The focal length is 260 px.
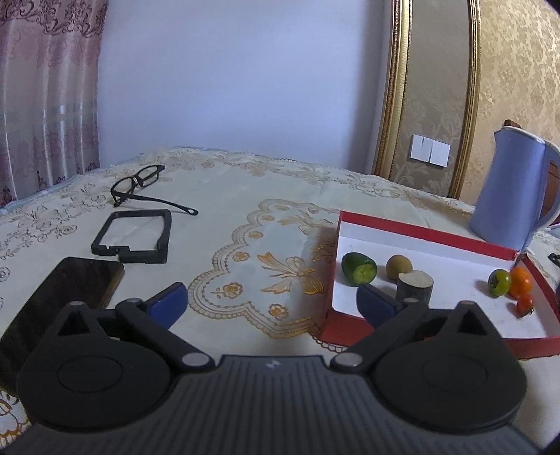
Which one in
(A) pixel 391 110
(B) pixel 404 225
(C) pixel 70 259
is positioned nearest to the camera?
(C) pixel 70 259

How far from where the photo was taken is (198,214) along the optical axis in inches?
13.86

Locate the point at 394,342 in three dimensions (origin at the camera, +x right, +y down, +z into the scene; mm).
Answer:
(36, 36, 66)

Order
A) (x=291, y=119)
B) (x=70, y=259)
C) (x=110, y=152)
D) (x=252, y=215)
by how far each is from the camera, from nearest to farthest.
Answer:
1. (x=70, y=259)
2. (x=252, y=215)
3. (x=291, y=119)
4. (x=110, y=152)

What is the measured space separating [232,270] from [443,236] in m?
0.276

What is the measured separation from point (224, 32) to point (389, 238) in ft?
3.106

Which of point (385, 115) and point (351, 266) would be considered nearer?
point (351, 266)

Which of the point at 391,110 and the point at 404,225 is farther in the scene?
the point at 391,110

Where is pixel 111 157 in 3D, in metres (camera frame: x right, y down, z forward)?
(-0.760, -0.301, 1.031)

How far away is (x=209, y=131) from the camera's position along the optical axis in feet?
3.143

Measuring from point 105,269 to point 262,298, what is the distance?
0.150 metres

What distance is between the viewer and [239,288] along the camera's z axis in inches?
8.87

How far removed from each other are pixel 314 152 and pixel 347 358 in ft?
3.147

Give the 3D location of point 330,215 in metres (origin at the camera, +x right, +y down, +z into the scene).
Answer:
(0.087, -0.009, 0.392)

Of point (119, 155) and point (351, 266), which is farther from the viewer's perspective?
point (119, 155)

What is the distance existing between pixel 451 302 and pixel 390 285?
0.247ft

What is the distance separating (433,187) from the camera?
2.865 feet

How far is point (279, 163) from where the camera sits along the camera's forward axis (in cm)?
67.7

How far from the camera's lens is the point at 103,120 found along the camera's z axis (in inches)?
37.78

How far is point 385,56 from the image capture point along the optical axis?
0.728m

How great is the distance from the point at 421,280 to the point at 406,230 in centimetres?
12.6

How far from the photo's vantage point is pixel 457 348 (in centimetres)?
5.4

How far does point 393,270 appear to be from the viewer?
0.244 metres
